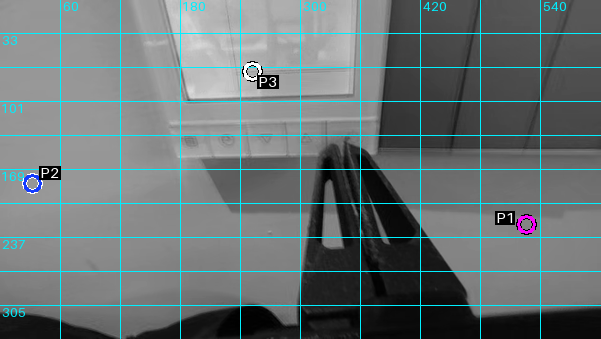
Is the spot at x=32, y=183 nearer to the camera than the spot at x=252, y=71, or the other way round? spot at x=252, y=71
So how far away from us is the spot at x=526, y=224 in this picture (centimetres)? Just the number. 15.7
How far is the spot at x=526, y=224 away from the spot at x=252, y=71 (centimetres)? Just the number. 15.7
